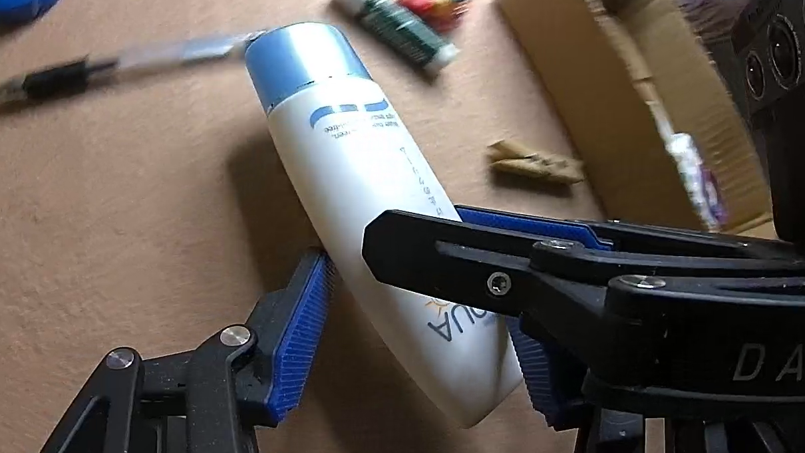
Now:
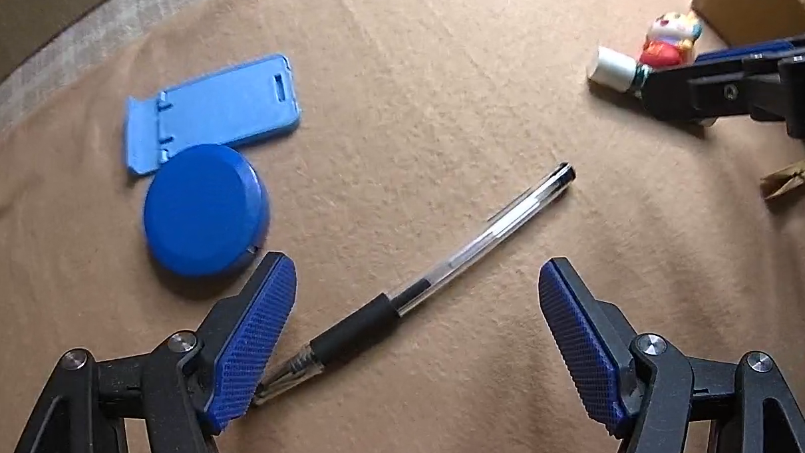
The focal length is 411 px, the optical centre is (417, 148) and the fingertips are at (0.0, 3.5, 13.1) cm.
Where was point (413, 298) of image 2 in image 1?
[100, 71]
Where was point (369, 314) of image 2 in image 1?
[70, 63]
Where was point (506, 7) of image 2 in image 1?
out of view
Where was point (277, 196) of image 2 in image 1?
out of view
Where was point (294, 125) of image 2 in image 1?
out of view
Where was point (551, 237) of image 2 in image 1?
[227, 80]
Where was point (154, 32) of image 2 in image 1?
out of view
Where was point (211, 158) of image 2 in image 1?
out of view
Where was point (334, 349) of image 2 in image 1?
[38, 79]
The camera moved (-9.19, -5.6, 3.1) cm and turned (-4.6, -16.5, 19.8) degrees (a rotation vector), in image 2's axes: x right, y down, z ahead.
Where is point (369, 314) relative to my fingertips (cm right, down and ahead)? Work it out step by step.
Match in image 1: (70, 63)
Lens distortion: significant, but it mostly cancels in the depth
Without the rotation = (70, 63) rotated by (4.6, 16.5, -19.8) degrees = (222, 131)
Disparity in y = 131 - 314 = -183 px
Pixels from centre = 131 - 148 = -17 px
Depth = (focal length * move down - pixels from centre * move ahead) / disparity = (411 * (-5.6) - (-17) * 3.1) / (-183) = (-2301.6 - (-52.7)) / (-183) = -2248.9 / (-183) = 12.3 cm
Right of the camera ≈ -1.5 cm
Down from the camera ≈ 5.3 cm
From the fingertips = (right, down, depth) - fingertips = (-1.5, 5.3, 12.3) - (0.0, 3.5, 13.1) = (-1.5, 1.8, -0.8) cm
Between the fingers? maybe
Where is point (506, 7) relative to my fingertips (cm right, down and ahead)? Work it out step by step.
Match in image 1: out of view, so can't triangulate
Depth ≈ 19.2 cm
Right of the camera ≈ 4.4 cm
Down from the camera ≈ -7.0 cm
From the fingertips = (right, down, depth) - fingertips = (4.4, -7.0, 19.2) - (0.0, 3.5, 13.1) = (4.4, -10.5, 6.1) cm
Between the fingers? no
